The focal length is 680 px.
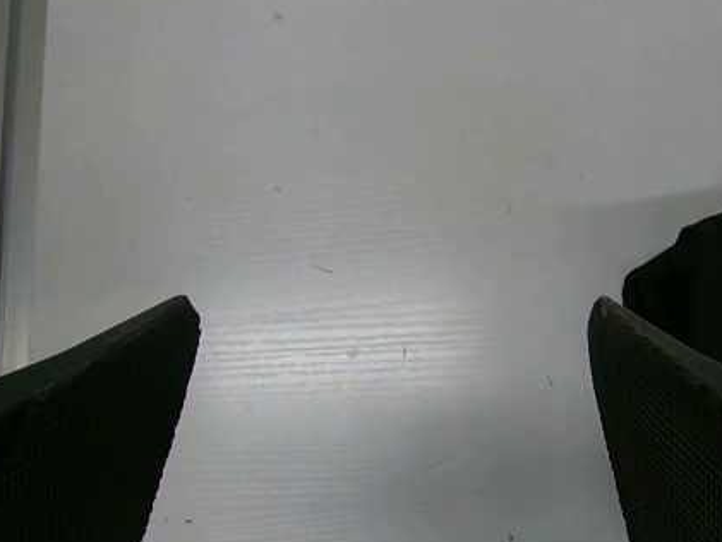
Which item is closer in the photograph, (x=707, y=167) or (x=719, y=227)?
(x=719, y=227)

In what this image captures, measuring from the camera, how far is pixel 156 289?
0.41 metres

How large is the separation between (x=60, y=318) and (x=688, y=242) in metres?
0.36

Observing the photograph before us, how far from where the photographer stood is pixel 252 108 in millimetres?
423

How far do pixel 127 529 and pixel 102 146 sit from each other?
1.156ft

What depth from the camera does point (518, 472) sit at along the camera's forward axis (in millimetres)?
373

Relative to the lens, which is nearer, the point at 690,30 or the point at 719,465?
the point at 719,465

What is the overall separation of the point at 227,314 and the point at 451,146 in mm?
168

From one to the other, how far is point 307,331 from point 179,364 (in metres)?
0.25

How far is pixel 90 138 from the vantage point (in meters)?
0.43

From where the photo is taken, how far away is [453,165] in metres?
0.41

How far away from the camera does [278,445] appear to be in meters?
0.39

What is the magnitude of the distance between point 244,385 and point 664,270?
0.25 m

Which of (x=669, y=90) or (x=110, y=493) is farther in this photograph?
(x=669, y=90)

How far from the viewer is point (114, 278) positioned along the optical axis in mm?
413

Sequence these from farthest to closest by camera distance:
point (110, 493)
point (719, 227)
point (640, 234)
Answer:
1. point (640, 234)
2. point (719, 227)
3. point (110, 493)

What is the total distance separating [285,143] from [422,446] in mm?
198

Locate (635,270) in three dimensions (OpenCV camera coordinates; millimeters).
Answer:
(157, 0, 374)

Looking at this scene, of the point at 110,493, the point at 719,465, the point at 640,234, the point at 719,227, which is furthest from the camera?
the point at 640,234

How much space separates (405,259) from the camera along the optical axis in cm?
39.9

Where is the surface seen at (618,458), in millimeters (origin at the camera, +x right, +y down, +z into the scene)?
(48, 35, 123)

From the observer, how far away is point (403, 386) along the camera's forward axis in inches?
15.22

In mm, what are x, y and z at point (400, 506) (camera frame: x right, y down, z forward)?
(22, 129, 376)
